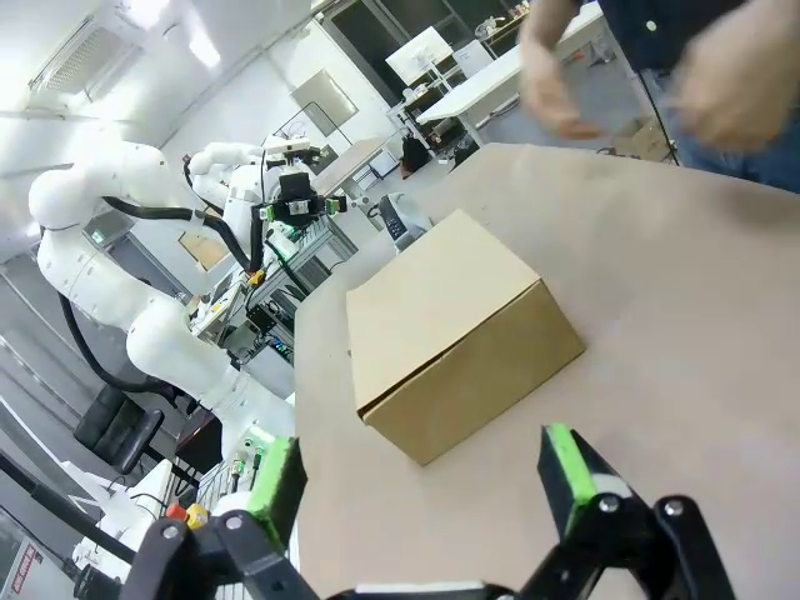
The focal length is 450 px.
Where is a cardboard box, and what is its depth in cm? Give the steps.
Pixel: (459, 330)
Endpoints: (356, 403), (532, 271)
Apparent span = sqrt((532 - 356)^2 + (403 - 271)^2) = 220 px
Actual span ≈ 17.9 cm
Distance = focal length * actual span / apparent span = 450 * 17.9 / 220 = 36.6 cm
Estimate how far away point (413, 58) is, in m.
4.218
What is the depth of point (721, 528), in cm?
18.8
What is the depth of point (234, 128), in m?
5.309
